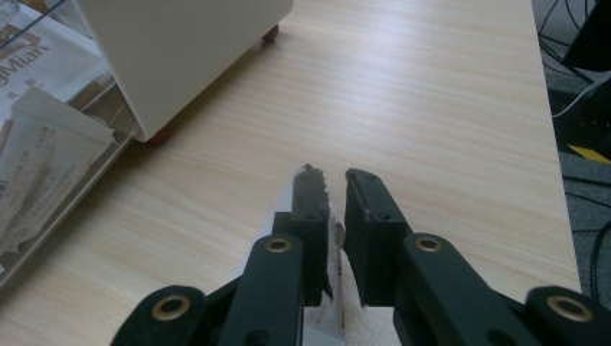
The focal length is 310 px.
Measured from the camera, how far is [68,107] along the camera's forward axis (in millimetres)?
112

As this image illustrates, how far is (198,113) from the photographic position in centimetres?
19.1

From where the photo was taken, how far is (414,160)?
0.551ft

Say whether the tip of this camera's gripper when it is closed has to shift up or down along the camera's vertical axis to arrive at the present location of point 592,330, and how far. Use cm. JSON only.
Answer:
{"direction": "down", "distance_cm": 1.8}

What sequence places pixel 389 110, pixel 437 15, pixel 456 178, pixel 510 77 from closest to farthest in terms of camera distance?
pixel 456 178 < pixel 389 110 < pixel 510 77 < pixel 437 15

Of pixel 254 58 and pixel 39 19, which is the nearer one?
pixel 39 19

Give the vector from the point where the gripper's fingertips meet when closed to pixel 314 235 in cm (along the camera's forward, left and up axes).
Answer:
(-3.7, 0.6, -0.9)

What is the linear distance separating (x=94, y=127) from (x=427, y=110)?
17.6 centimetres

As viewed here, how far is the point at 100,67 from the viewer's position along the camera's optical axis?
4.92 inches

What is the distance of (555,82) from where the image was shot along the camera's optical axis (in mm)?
1285

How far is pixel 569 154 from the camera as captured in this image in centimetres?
108.5

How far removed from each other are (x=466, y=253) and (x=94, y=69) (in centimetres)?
17.2

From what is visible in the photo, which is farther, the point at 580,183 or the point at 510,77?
the point at 580,183

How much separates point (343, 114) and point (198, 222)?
10.4 centimetres

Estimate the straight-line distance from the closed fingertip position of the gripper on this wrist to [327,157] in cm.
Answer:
5.9

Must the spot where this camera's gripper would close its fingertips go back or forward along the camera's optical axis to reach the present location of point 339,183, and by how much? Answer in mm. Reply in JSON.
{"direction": "forward", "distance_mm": 46}

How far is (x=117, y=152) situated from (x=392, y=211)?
12.3 cm

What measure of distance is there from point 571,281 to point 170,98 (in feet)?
0.64

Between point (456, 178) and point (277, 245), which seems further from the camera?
point (456, 178)

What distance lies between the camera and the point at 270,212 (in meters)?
0.15

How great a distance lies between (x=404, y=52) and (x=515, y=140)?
0.10 metres

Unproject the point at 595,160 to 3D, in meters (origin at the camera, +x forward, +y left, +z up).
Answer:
(1.058, -0.989, 0.041)

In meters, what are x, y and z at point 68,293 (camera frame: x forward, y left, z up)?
(0.124, 0.094, -0.048)

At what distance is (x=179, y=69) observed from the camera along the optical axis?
0.494ft

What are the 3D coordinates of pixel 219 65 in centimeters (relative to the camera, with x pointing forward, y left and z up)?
(17.8, 4.9, 6.1)

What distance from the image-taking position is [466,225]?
0.473 ft

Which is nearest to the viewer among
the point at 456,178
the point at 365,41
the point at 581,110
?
the point at 456,178
